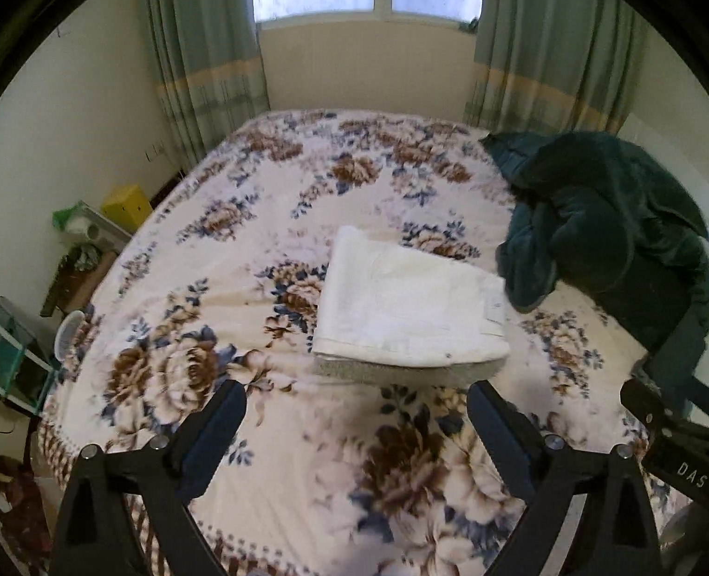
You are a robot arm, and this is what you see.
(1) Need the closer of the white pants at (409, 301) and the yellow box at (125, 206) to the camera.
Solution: Depth-wise, of the white pants at (409, 301) and the yellow box at (125, 206), the nearer is the white pants.
